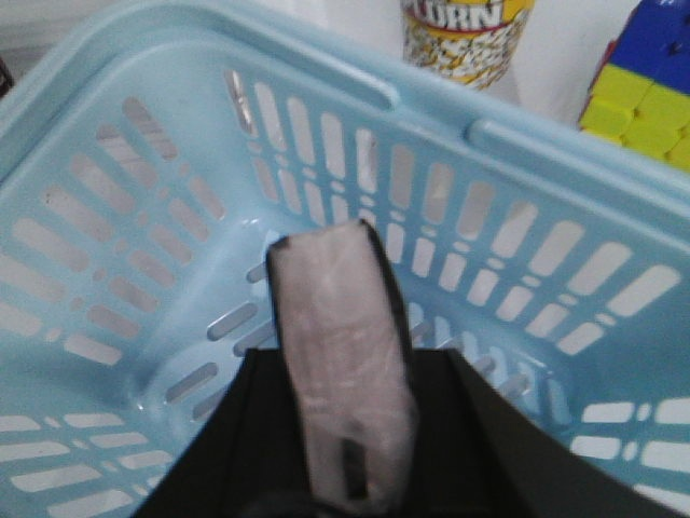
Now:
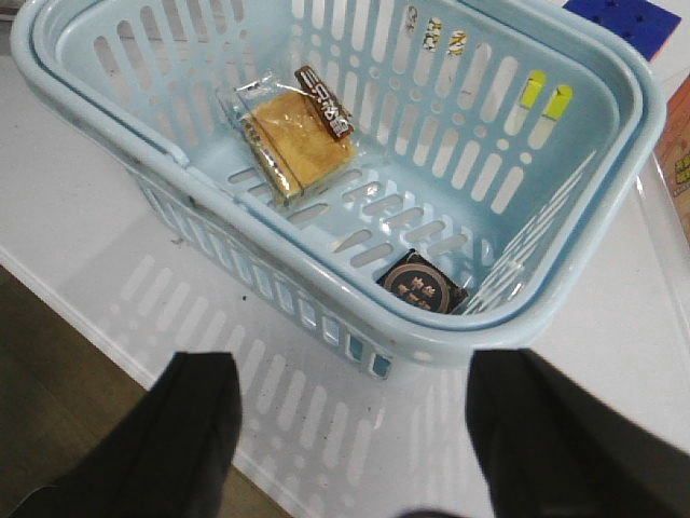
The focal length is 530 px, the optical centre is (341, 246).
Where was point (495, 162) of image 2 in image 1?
[558, 311]
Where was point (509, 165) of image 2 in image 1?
[580, 319]
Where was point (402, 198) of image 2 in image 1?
[433, 327]
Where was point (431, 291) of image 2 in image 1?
hidden
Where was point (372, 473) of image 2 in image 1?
out of view
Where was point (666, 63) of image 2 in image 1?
out of view
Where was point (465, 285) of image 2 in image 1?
hidden
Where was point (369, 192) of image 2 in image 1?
hidden
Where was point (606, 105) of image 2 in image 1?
out of view
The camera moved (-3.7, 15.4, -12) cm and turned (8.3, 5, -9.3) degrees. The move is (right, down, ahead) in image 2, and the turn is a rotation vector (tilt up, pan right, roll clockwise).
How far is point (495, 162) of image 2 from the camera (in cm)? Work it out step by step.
In image 1: (558, 311)
Lens distortion: small
Without the rotation = (558, 311) rotated by (-8.3, -5, 9.3) degrees = (493, 418)
Disparity in y = 418 - 162 = 256 px
Pixels from centre = 418 - 246 = 172 px
Depth = (focal length * move down - pixels from centre * move ahead) / disparity = (530 * 15.4 - 172 * (-12)) / 256 = (8162 - (-2064)) / 256 = 10226 / 256 = 39.9 cm
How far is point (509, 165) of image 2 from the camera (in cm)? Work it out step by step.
In image 1: (580, 319)
Lens distortion: small
Without the rotation = (580, 319) rotated by (-8.3, -5, 9.3) degrees = (513, 430)
Disparity in y = 430 - 165 = 265 px
Pixels from centre = 430 - 246 = 184 px
Depth = (focal length * move down - pixels from centre * move ahead) / disparity = (530 * 15.4 - 184 * (-12)) / 265 = (8162 - (-2208)) / 265 = 10370 / 265 = 39.1 cm
